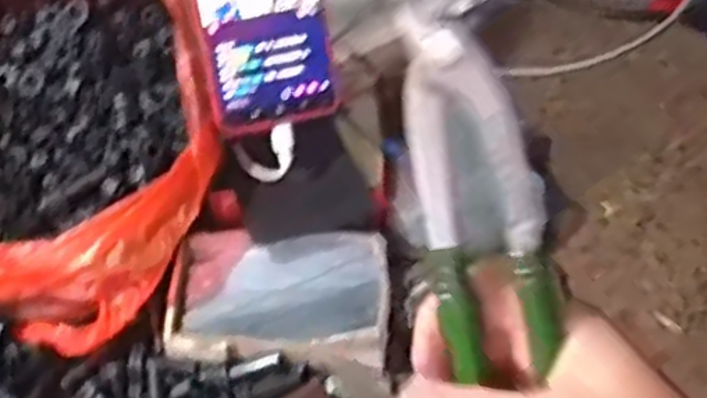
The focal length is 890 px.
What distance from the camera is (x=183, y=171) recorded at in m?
0.502

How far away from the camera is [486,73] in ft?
0.959

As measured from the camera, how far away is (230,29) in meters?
0.515

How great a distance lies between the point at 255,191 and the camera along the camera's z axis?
0.569 meters

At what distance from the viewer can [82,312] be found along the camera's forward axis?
20.05 inches

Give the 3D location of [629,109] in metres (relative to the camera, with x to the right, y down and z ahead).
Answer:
(0.194, -0.066, 0.677)

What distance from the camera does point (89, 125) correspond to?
21.72 inches

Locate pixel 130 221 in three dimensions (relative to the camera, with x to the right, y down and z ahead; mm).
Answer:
(-129, 13, 498)

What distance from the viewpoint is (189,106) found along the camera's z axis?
52.5 centimetres

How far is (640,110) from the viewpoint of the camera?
2.223ft

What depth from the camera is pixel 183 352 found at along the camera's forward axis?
1.660ft

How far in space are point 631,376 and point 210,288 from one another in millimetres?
295

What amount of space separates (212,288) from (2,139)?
171 millimetres

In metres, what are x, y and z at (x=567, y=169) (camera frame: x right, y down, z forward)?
(0.145, -0.022, 0.654)
